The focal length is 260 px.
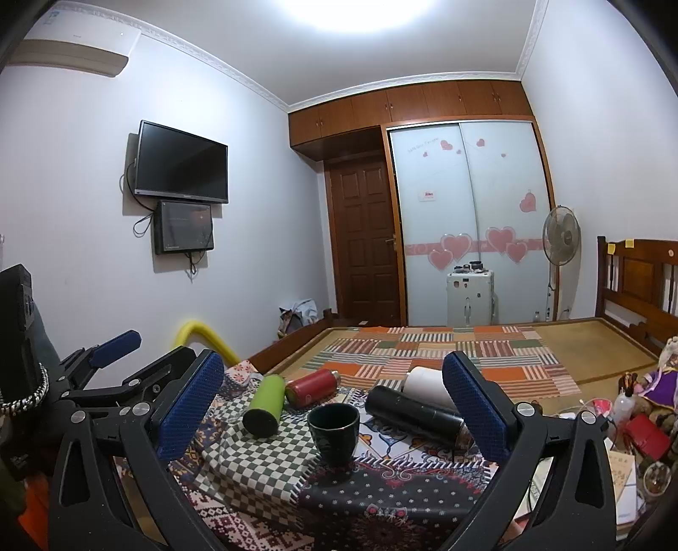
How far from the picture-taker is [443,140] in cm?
197.6

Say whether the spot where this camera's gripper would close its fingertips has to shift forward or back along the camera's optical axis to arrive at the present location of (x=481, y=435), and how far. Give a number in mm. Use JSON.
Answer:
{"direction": "back", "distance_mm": 56}

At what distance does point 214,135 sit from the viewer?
1542 mm

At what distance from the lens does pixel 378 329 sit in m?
1.580

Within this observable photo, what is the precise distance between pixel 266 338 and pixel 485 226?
209.7 centimetres

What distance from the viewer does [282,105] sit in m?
2.329

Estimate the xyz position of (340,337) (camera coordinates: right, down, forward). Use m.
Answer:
(0.056, 0.329, 1.512)

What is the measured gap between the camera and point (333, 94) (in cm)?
221.9

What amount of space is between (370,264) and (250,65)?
2.462 m

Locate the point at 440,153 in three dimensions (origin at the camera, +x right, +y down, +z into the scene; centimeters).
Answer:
(98.4, -115.0, 201.6)

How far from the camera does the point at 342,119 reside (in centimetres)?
227.8

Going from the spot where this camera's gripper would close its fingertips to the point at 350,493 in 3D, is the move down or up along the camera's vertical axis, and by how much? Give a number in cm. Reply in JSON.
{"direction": "down", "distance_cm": 24.1}

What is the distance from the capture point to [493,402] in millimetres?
74

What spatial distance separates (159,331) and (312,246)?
6.594ft

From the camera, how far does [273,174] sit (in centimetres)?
225.0

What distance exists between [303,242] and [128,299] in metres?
1.942

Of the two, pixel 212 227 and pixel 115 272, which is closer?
pixel 115 272

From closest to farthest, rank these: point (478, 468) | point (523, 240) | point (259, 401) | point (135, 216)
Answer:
point (478, 468)
point (259, 401)
point (135, 216)
point (523, 240)

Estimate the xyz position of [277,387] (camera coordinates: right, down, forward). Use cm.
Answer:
(-11.2, 22.2, 51.1)

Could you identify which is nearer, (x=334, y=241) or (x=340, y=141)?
(x=340, y=141)

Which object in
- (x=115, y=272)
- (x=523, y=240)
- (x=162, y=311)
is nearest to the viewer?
(x=115, y=272)

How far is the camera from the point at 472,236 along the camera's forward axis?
6.626ft

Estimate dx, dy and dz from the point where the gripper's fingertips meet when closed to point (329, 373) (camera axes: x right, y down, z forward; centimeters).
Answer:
(-0.6, 16.8, 42.9)

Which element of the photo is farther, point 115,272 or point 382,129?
point 382,129

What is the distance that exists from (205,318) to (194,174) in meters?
0.895

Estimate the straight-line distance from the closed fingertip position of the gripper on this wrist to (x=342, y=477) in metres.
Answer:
0.292

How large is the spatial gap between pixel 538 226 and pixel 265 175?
2474 mm
